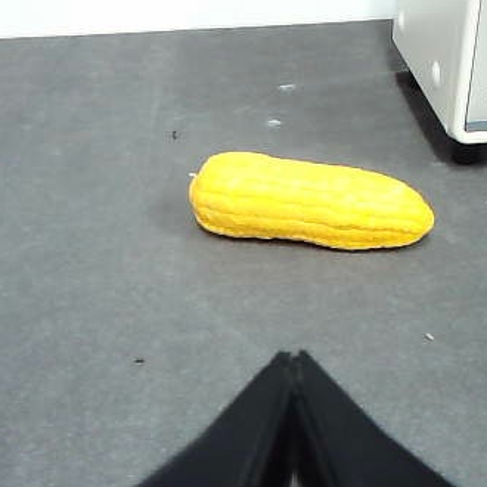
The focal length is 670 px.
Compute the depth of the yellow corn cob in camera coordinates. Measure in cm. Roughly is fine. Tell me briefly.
Looks like 35 cm.
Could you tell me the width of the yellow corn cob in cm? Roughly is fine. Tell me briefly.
4 cm, roughly.
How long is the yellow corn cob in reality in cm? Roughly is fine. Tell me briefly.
14 cm, roughly.
